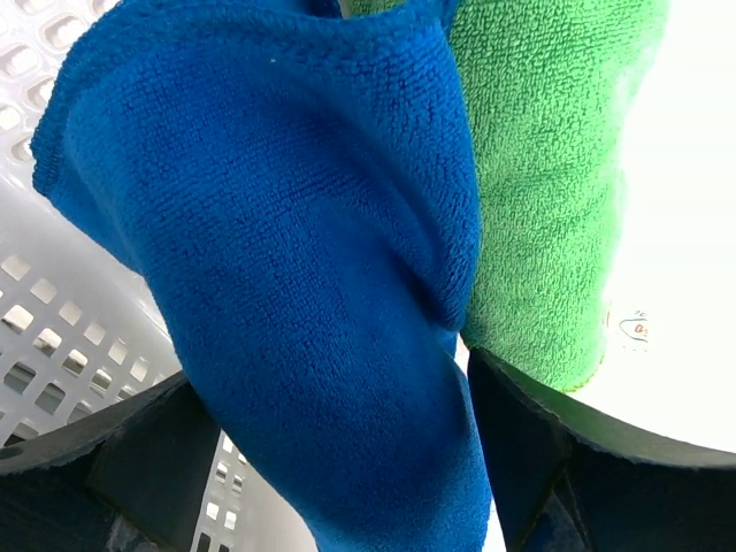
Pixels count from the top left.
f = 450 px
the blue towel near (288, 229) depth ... 9 cm
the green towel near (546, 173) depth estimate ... 11 cm
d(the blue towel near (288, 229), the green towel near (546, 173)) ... 6 cm
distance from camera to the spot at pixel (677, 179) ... 22 cm
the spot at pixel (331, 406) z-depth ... 10 cm
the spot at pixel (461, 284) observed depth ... 11 cm
